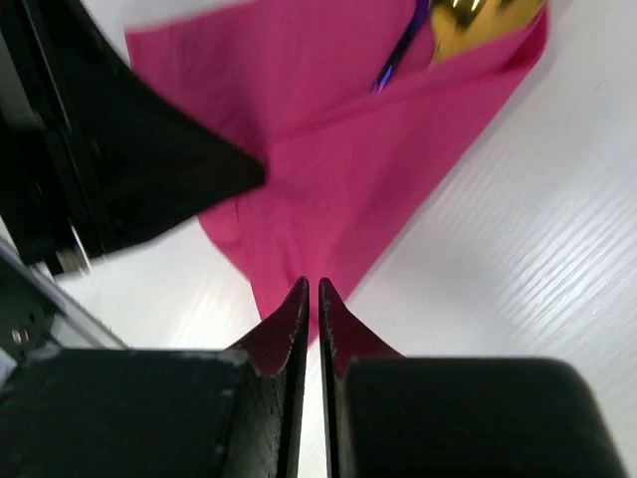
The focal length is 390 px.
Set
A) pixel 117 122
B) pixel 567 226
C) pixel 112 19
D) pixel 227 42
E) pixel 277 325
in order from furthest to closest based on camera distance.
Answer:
pixel 112 19, pixel 227 42, pixel 567 226, pixel 117 122, pixel 277 325

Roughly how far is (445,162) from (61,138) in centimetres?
14.4

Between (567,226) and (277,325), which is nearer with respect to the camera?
(277,325)

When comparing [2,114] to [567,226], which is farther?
[567,226]

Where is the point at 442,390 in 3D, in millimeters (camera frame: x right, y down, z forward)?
(10, 12, 32)

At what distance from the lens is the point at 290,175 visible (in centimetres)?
19.5

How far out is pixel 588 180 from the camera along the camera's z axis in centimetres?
15.5

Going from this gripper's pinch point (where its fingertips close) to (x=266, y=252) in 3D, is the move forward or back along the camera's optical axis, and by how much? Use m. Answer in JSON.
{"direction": "forward", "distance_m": 0.060}

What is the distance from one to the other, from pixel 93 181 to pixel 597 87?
18.7 cm

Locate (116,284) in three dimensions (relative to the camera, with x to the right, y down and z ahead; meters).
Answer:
(-0.138, 0.031, 0.264)

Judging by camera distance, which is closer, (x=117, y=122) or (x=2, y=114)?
(x=2, y=114)

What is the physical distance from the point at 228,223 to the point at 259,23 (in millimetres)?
101

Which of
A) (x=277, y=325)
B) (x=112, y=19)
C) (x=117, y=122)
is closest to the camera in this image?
(x=277, y=325)

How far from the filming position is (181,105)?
8.32 inches

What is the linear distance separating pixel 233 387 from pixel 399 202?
157 millimetres

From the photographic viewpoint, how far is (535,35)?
14.6cm

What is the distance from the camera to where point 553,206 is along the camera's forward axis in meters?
0.16

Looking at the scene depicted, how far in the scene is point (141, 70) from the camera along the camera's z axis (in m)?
0.21

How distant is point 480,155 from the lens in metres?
0.17

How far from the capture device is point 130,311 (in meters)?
0.27

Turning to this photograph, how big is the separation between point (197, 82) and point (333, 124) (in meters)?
0.08

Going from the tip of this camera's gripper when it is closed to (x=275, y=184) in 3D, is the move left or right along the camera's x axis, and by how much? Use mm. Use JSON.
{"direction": "left", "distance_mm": 20}

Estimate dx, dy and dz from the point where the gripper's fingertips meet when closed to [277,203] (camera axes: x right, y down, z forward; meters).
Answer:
(-0.019, -0.036, 0.051)

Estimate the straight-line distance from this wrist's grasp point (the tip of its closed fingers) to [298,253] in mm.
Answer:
55

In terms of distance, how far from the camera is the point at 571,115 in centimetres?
15.2

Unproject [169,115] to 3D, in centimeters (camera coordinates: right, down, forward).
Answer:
(-5.6, -4.6, 14.4)

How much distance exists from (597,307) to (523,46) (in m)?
0.11
